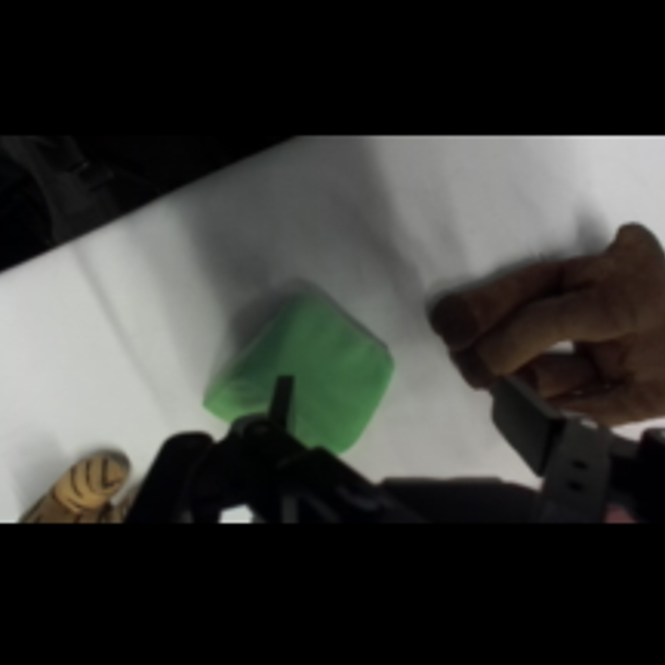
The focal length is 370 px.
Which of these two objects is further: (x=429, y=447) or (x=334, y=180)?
(x=429, y=447)

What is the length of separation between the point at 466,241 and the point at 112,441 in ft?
0.858

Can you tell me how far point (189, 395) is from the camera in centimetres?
24.0

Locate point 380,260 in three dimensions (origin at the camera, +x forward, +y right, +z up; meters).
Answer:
(0.231, 0.029, 0.045)

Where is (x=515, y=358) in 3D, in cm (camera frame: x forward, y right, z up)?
(21.5, 10.5, -1.5)

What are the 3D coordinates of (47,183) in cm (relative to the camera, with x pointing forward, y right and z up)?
(107.5, -82.5, 43.4)

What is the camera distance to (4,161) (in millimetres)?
993

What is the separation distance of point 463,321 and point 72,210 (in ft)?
4.148

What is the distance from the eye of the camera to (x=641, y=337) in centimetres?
19.9

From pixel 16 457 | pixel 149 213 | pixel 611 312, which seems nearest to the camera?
pixel 611 312

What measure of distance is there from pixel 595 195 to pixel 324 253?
6.75 inches

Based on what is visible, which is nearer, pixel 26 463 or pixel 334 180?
pixel 334 180

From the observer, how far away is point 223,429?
0.809ft

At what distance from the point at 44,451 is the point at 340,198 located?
249 millimetres

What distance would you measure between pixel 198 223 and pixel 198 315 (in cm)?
5.5

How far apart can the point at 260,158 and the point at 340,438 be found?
166 millimetres

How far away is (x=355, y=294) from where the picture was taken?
0.768 ft

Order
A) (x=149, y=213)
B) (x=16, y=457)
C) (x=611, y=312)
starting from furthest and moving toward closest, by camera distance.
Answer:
(x=16, y=457)
(x=149, y=213)
(x=611, y=312)

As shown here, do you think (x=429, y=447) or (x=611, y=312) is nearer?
(x=611, y=312)

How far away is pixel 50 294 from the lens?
221 mm

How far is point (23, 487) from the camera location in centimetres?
24.6

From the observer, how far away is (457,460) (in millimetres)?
263

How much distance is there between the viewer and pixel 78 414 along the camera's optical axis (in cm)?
23.8
